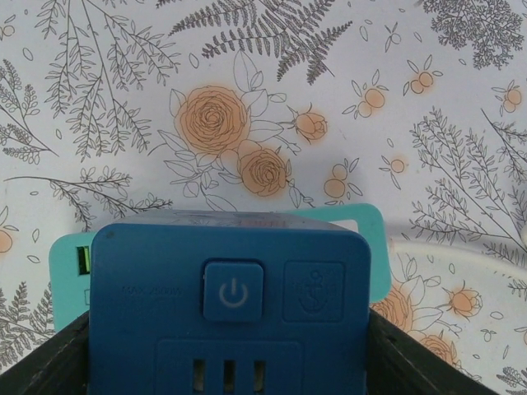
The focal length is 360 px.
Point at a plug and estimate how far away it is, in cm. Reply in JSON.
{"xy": [230, 291], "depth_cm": 7.1}
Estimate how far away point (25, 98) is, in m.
0.190
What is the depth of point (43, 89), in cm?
19.1
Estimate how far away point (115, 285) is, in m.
0.073
